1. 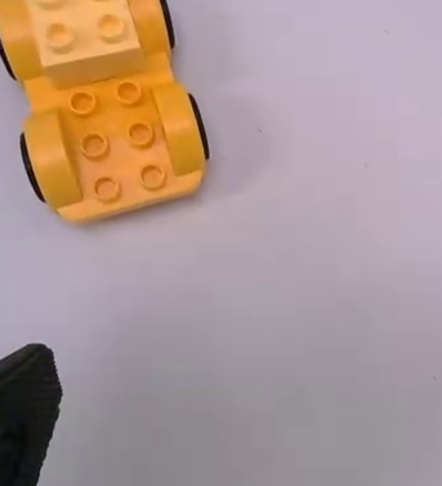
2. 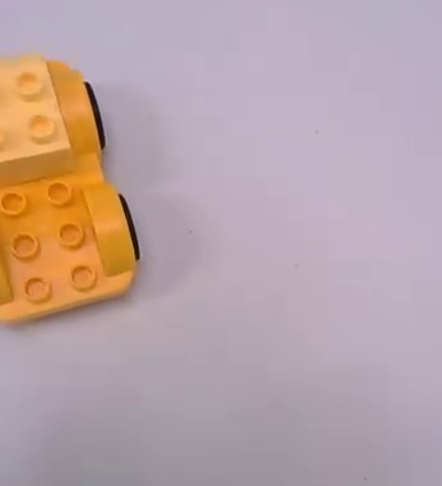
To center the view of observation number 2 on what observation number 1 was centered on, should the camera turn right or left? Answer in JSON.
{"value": "left"}
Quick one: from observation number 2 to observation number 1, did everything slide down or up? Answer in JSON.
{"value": "up"}
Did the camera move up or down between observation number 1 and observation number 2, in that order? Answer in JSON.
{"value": "up"}
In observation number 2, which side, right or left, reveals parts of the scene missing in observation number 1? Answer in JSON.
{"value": "right"}
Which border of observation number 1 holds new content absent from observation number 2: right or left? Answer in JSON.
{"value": "left"}
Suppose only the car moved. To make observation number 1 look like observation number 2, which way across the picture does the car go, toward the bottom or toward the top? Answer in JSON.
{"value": "toward the bottom"}
